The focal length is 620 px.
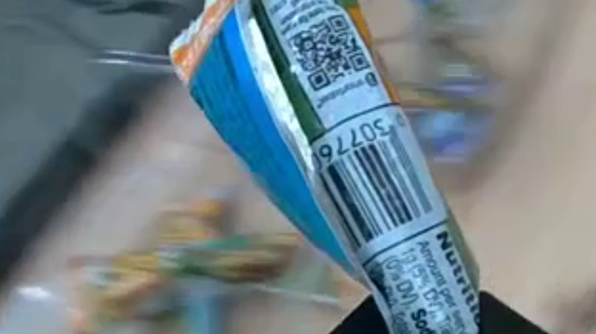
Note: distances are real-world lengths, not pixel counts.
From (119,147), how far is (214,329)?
0.176 metres

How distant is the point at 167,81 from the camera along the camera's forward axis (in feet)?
1.439

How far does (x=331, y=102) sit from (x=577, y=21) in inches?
11.56

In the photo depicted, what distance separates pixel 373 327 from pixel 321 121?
3.0 cm

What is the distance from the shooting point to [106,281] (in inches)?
12.79

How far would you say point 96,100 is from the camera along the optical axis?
432 mm

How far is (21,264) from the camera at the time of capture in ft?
1.296

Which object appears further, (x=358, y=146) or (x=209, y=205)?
(x=209, y=205)

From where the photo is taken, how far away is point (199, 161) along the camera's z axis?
0.386 metres

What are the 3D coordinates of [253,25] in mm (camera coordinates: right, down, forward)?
(-6, -20, 92)

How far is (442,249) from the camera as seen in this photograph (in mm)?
86

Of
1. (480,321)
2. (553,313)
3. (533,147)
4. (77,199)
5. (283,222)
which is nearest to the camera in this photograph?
(480,321)

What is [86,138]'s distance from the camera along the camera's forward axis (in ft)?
1.422

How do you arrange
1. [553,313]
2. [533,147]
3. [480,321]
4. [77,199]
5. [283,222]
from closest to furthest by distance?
1. [480,321]
2. [553,313]
3. [533,147]
4. [283,222]
5. [77,199]

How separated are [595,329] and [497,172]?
0.094 meters

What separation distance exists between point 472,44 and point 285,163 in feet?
0.945

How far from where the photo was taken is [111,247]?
371mm

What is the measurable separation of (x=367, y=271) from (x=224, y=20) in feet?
0.140

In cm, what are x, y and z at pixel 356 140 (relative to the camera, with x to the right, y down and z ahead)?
(0.8, -0.4, 8.7)

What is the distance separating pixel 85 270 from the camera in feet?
1.200

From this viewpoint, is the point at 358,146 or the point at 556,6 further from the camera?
the point at 556,6

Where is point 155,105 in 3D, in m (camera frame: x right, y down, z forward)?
(-0.094, -0.040, 0.439)

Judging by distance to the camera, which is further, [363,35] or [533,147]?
[533,147]
